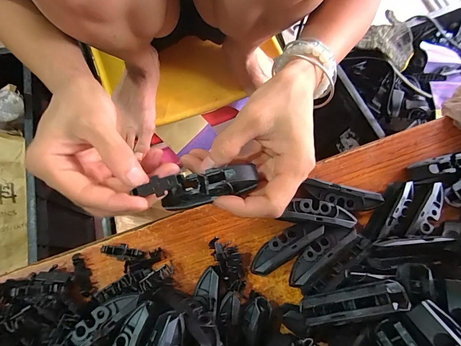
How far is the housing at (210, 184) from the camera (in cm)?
20.5
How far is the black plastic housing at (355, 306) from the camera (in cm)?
20.6
